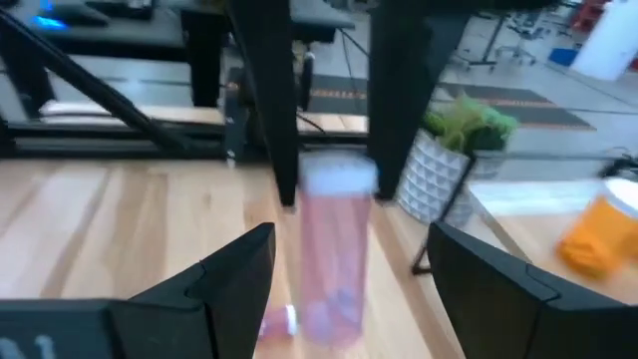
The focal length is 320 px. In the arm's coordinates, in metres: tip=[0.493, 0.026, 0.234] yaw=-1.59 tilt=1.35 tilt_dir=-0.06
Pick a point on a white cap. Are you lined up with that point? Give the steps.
White cap: at (337, 173)
Spot straight below the gripper: (355, 235)
Gap right in the image ≈ -0.010 m
Gap up in the image ≈ -0.001 m
Image right, in the arm's axes = (cos(yaw), sin(yaw)) = (cos(-1.59), sin(-1.59)) = (-0.019, -1.000)
Image up, in the arm's axes = (-sin(yaw), cos(yaw)) = (1.000, -0.019)
Move = gap right · image right + gap up · image up = -0.010 · (-0.019, -1.000) + (-0.001) · (1.000, -0.019) = (-0.001, 0.010) m
New position = tip + move = (0.493, 0.026) + (-0.001, 0.010) = (0.492, 0.036) m
Distance to move = √((-0.001)² + 0.010²) = 0.010 m
Lined up (within 0.02 m)? 0.010 < 0.02, so yes
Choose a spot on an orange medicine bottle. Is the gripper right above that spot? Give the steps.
Orange medicine bottle: at (599, 243)
Spot straight below the gripper: (355, 235)
Gap right in the image ≈ 0.200 m
Gap up in the image ≈ 0.087 m (measured in the arm's xy plane; from this camera angle, the point appears below the landing spot)
Image right, in the arm's axes = (cos(yaw), sin(yaw)) = (cos(-1.59), sin(-1.59)) = (-0.019, -1.000)
Image up, in the arm's axes = (-sin(yaw), cos(yaw)) = (1.000, -0.019)
Move = gap right · image right + gap up · image up = 0.200 · (-0.019, -1.000) + 0.087 · (1.000, -0.019) = (0.083, -0.202) m
New position = tip + move = (0.493, 0.026) + (0.083, -0.202) = (0.576, -0.176) m
Distance to move = √(0.083² + (-0.202)²) = 0.218 m
Lined up (within 0.02 m)? 0.218 ≥ 0.02, so no
